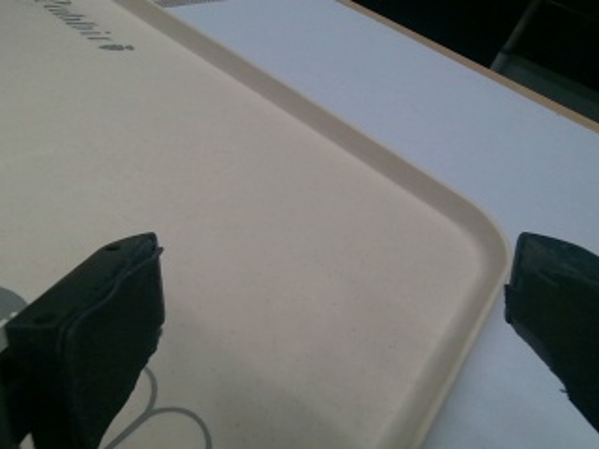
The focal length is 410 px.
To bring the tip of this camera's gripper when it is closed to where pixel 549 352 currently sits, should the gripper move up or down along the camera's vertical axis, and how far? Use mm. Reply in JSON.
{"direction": "down", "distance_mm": 19}

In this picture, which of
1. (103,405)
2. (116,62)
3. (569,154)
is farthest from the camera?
(569,154)

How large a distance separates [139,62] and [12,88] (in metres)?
0.071

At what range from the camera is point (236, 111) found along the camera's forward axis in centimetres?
23.2

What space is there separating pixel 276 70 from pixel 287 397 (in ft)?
0.759

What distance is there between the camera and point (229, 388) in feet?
0.401

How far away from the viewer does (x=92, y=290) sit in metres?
0.067

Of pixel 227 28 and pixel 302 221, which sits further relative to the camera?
pixel 227 28

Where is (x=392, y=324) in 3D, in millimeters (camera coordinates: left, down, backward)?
(-35, 38, -154)

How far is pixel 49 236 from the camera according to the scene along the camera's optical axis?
0.143m

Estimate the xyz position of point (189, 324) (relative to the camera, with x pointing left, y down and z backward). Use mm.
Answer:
(36, 33, -134)

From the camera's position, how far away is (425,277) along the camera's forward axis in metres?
0.176

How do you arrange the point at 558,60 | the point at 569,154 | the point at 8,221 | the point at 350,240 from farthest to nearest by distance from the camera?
the point at 558,60
the point at 569,154
the point at 350,240
the point at 8,221

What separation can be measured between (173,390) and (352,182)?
133 mm

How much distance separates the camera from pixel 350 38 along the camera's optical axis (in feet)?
1.235

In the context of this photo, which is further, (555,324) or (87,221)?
(87,221)

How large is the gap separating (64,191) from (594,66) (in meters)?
1.899

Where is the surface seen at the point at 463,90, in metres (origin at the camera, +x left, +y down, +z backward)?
(-0.145, -0.118, -0.357)

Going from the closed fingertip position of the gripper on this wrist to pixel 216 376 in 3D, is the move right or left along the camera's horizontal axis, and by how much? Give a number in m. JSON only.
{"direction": "left", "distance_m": 0.034}

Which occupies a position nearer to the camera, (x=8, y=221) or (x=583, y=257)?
(x=583, y=257)

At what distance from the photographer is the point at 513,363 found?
157mm

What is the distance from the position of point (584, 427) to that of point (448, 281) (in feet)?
0.227

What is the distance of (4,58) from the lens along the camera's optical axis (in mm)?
212

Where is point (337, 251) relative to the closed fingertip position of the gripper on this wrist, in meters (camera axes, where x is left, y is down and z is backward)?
(-0.007, 0.005, -0.062)

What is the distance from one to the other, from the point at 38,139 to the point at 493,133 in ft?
0.961

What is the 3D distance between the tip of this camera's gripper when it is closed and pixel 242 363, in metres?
0.049

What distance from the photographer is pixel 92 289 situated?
0.068 meters
